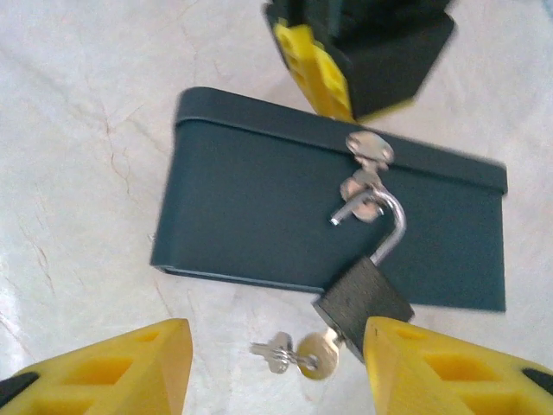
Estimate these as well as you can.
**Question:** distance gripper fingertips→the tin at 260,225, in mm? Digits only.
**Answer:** 49

